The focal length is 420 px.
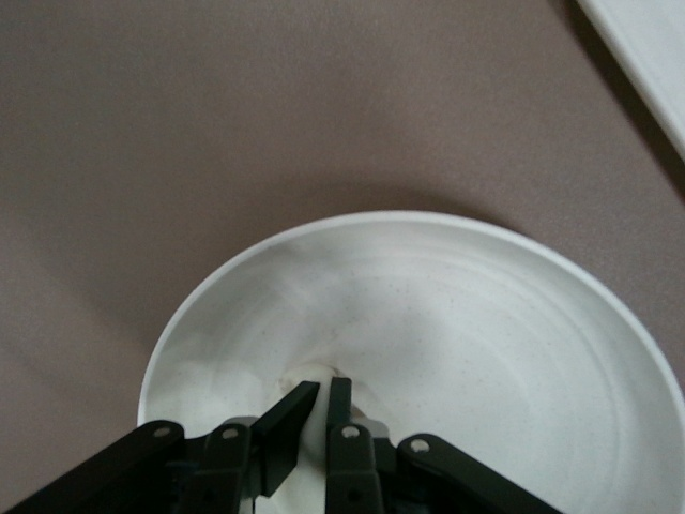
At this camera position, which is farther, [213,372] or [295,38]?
[213,372]

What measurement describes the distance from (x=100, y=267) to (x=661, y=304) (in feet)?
0.712

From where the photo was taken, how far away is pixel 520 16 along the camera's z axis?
0.131 m

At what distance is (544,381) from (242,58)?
0.513 ft

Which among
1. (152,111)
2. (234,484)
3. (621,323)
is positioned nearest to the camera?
(234,484)

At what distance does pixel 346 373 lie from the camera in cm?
15.9

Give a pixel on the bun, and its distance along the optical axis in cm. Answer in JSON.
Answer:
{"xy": [317, 416], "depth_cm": 14.1}

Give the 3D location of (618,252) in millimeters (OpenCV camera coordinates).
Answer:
(95, -3, 144)

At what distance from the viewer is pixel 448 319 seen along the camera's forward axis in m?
0.148

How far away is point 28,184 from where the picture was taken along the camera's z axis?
16.7 cm

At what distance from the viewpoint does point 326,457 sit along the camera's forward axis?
4.16 inches

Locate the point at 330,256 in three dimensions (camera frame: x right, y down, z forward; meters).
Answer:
(-0.005, -0.002, 0.146)

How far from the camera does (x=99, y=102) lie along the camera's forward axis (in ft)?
0.509

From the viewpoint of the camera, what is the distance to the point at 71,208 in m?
0.167

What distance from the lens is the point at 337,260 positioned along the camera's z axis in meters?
0.147

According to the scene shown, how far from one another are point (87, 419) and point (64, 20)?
168 millimetres

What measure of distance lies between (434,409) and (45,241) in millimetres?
173

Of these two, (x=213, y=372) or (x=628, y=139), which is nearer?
(x=628, y=139)
